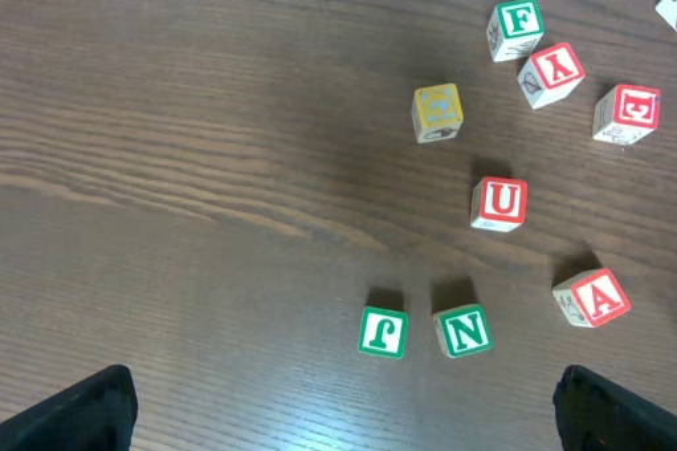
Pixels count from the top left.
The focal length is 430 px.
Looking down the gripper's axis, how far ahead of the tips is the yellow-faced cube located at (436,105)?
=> 25.2 cm
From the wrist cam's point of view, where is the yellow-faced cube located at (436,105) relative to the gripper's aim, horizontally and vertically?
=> right by 7.0 cm and up by 2.2 cm
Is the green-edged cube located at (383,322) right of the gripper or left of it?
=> right
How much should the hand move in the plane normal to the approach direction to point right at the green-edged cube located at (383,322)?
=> right by 2.9 cm and down by 10.4 cm
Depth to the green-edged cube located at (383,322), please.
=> 28.8 cm
